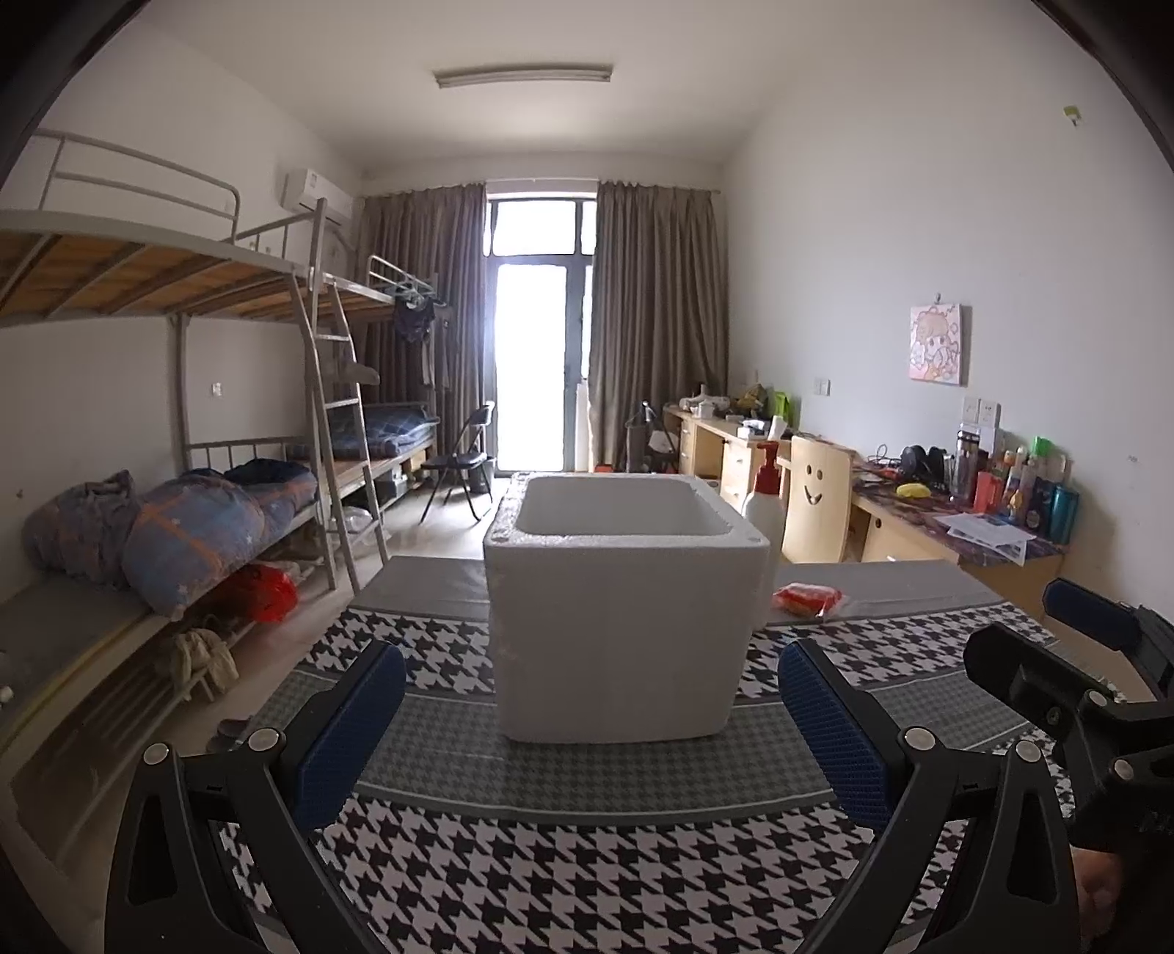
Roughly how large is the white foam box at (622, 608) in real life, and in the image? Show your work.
Real size: about 16.6 cm
Endpoints: (490, 608), (756, 608)
Size in pixels = 756 - 490 = 266 px
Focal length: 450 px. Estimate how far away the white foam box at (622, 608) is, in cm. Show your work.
Distance from the camera = focal length * real size / size in pixels = 450 * 16.6 / 266 = 28.1 cm
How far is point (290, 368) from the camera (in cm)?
274.2
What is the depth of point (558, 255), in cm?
356.0
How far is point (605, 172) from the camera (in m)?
3.182
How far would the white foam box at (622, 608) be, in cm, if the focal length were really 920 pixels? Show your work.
Distance from the camera = focal length * real size / size in pixels = 920 * 16.6 / 266 = 57.4 cm
